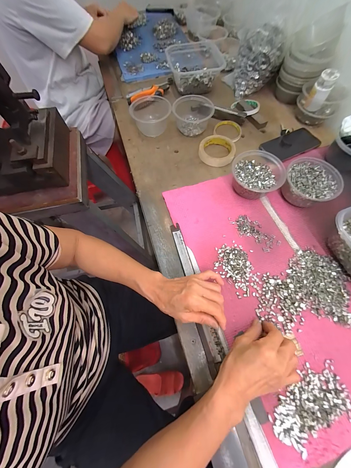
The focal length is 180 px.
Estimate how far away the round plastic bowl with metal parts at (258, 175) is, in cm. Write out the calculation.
Edge pixels: (231, 174), (286, 174)
True size ≈ 12.9 cm
Apparent size = 286 - 231 = 55 px
Depth = focal length * true size / apparent size = 180 * 12.9 / 55 = 42.2 cm
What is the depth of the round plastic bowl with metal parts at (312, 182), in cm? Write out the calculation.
Edge pixels: (280, 188), (343, 187)
True size ≈ 14.6 cm
Apparent size = sqrt((343 - 280)^2 + (188 - 187)^2) = 63 px
Depth = focal length * true size / apparent size = 180 * 14.6 / 63 = 41.7 cm
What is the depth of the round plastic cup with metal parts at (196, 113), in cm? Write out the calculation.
Edge pixels: (172, 110), (214, 110)
True size ≈ 12.6 cm
Apparent size = 214 - 172 = 42 px
Depth = focal length * true size / apparent size = 180 * 12.6 / 42 = 54.0 cm
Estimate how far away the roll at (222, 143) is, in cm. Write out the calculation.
Edge pixels: (198, 151), (235, 151)
True size ≈ 10.5 cm
Apparent size = 235 - 198 = 37 px
Depth = focal length * true size / apparent size = 180 * 10.5 / 37 = 51.1 cm
